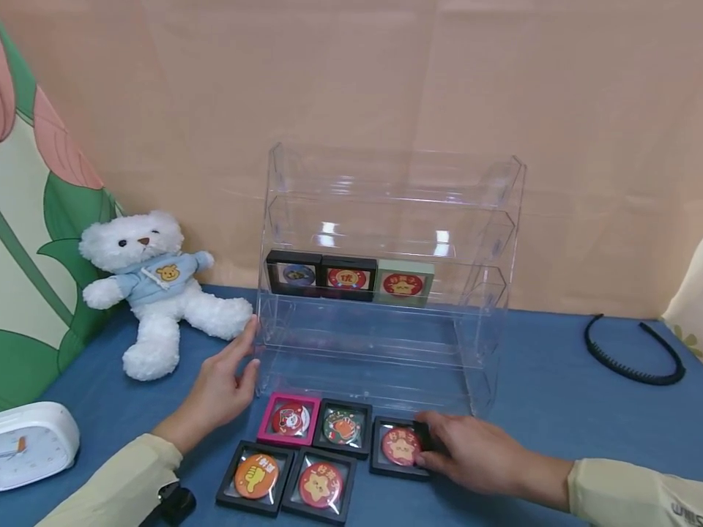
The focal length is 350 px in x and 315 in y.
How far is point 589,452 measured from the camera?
1.470 feet

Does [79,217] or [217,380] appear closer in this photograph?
[217,380]

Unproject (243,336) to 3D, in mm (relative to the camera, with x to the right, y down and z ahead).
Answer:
(-134, 101, 428)

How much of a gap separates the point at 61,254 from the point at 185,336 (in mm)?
237

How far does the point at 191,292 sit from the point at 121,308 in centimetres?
16.3

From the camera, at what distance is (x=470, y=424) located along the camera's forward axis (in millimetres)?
393

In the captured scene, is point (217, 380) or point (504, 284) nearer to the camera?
point (217, 380)

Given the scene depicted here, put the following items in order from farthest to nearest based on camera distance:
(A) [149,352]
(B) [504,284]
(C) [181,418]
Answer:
(A) [149,352], (B) [504,284], (C) [181,418]

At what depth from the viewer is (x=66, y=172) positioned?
511 millimetres

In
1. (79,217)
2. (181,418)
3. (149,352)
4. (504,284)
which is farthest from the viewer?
(79,217)

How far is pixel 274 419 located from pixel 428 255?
365mm

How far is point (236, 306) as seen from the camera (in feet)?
1.845

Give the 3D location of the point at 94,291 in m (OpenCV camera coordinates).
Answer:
(-0.387, 0.047, 0.508)

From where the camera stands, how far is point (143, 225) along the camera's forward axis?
564mm

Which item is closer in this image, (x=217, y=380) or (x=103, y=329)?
(x=217, y=380)

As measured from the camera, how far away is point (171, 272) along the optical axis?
1.882ft

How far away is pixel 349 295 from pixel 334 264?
70 millimetres

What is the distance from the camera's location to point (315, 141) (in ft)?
1.587

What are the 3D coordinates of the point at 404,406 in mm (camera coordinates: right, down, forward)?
(73, 220, 487)

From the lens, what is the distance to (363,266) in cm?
44.1

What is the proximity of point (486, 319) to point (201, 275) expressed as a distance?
1.809 ft

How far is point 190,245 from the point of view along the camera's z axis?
67.0 cm

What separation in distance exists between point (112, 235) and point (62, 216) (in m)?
0.075
